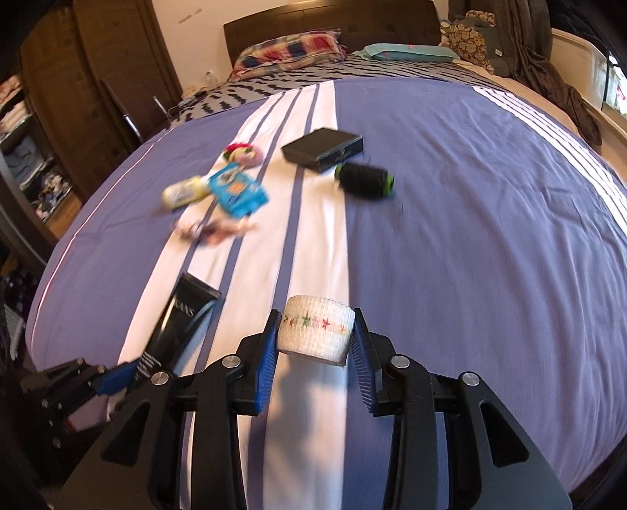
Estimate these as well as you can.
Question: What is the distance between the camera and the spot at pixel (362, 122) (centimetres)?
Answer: 33.2

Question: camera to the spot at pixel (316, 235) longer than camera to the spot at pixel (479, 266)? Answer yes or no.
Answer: yes

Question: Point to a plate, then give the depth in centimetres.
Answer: not in the image

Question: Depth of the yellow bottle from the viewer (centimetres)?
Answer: 26.7

